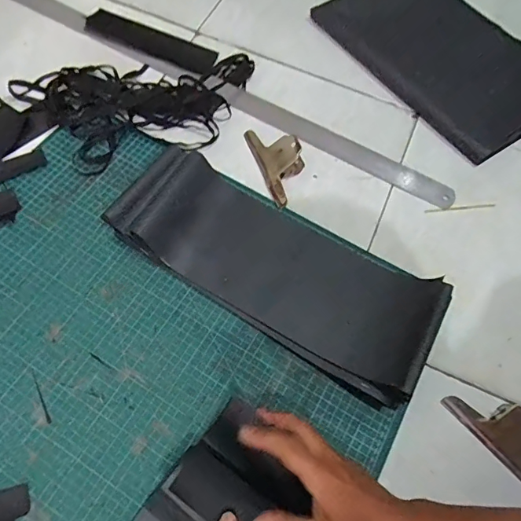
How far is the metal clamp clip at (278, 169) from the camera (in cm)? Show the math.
Opposite edges: (249, 130), (284, 207)
Actual span ~ 12.1 cm
Span in pixels = sqrt((284 - 249)**2 + (207 - 130)**2) = 85 px
Focal length ~ 450 px
Depth = focal length * actual span / span in pixels = 450 * 12.1 / 85 = 64.1 cm
